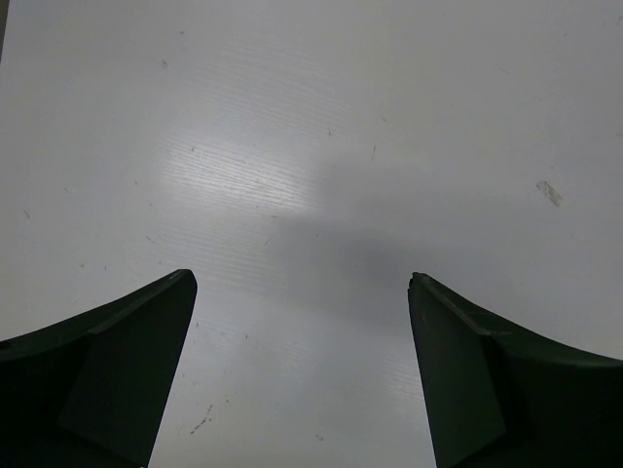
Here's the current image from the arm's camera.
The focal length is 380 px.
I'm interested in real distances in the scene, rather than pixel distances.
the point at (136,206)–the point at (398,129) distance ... 264 mm.
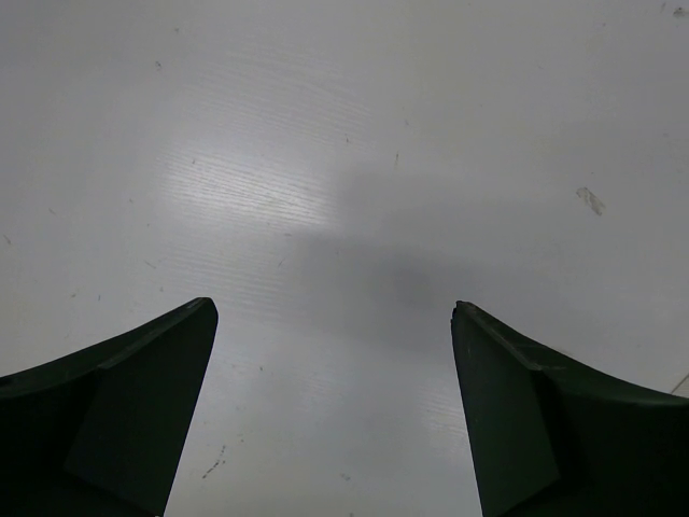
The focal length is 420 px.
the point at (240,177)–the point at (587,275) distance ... 318 mm.
